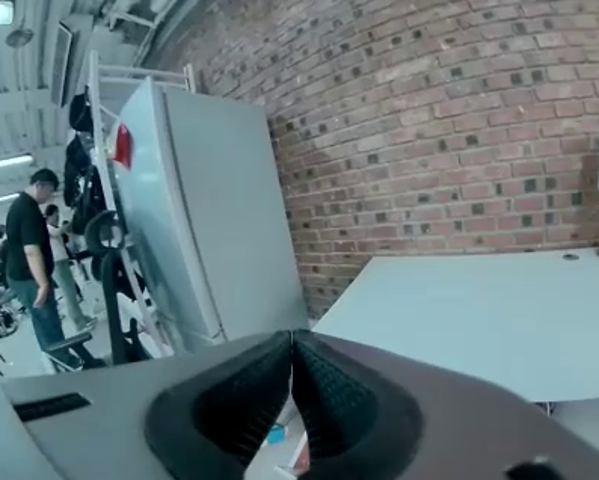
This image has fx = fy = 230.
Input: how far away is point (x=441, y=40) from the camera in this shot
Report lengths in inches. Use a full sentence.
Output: Point (x=441, y=40) is at a depth of 21.2 in.
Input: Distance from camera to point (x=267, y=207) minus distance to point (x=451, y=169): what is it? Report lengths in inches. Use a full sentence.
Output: Relative to point (x=451, y=169), point (x=267, y=207) is further back by 10.5 in.
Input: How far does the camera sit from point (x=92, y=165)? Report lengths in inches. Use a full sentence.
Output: Looking through the camera, point (x=92, y=165) is about 31.8 in away.
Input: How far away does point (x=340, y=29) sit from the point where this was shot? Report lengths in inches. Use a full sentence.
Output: Along the camera's viewing axis, point (x=340, y=29) is 27.3 in out.
